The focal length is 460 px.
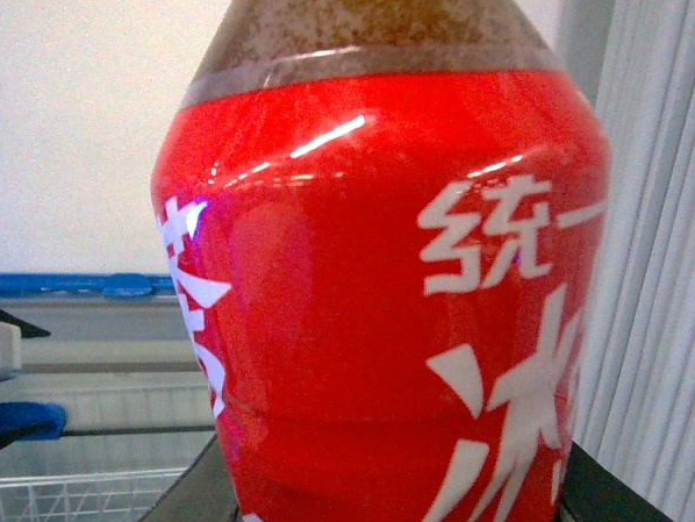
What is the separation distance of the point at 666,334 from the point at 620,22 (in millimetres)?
395

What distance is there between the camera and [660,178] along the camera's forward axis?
21.13 inches

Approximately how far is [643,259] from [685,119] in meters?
0.164

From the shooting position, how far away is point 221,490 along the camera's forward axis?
0.215ft

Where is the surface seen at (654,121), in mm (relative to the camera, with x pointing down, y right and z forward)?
(-161, 354, 537)

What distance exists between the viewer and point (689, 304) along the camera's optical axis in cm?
51.0

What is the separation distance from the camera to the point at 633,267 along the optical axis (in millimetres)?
577

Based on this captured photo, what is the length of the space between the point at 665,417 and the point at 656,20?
1.504 ft

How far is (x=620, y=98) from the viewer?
1.939 ft

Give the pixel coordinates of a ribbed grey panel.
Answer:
[652,212]

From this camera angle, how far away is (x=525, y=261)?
0.059 meters

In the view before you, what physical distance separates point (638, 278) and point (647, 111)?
0.200m

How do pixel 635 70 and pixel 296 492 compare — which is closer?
pixel 296 492

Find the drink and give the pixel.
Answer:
[385, 306]

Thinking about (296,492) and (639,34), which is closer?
(296,492)

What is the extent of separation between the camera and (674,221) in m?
0.522

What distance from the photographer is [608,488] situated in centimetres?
6.7

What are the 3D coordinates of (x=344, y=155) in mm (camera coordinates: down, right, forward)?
(-12, 0, 54)
